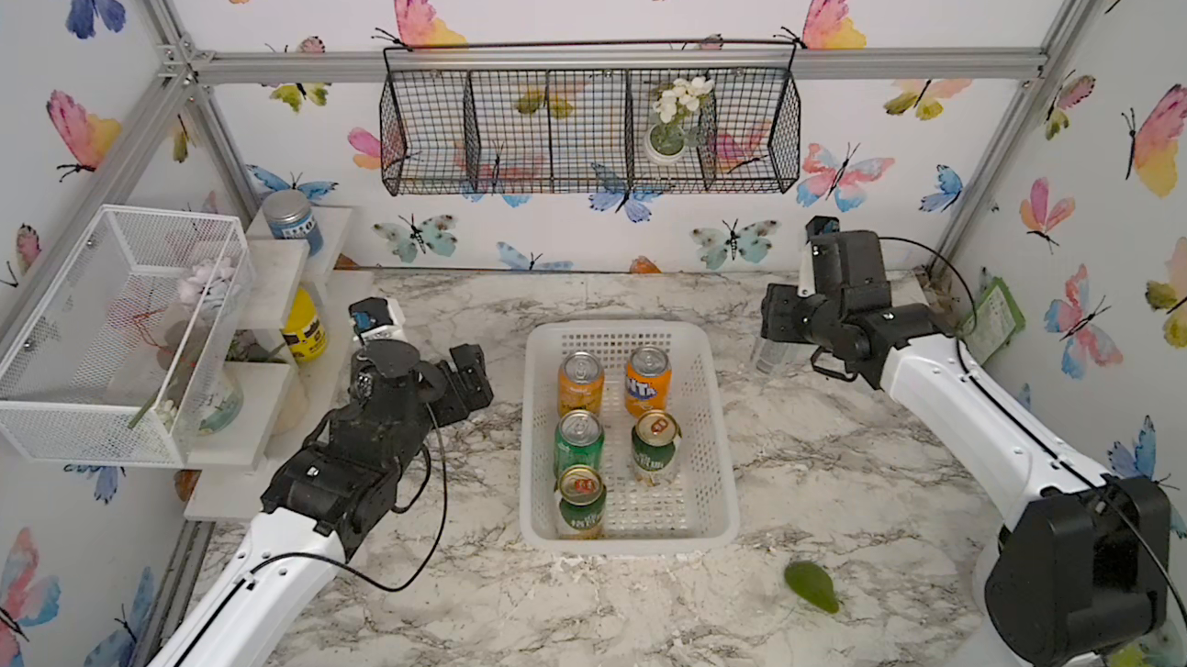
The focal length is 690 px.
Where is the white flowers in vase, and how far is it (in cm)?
(665, 140), 97.4 cm
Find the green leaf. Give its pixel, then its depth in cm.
(807, 576), 87.8 cm
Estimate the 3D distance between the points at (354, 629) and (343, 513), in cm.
41.5
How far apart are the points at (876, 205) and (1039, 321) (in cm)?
30.0
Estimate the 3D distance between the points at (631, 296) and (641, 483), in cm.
37.2
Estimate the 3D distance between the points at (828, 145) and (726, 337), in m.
0.338
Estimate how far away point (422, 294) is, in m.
1.204
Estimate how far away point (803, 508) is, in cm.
95.0
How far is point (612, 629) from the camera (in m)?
0.851
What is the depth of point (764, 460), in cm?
99.9
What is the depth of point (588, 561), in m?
0.901
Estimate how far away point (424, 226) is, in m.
1.201
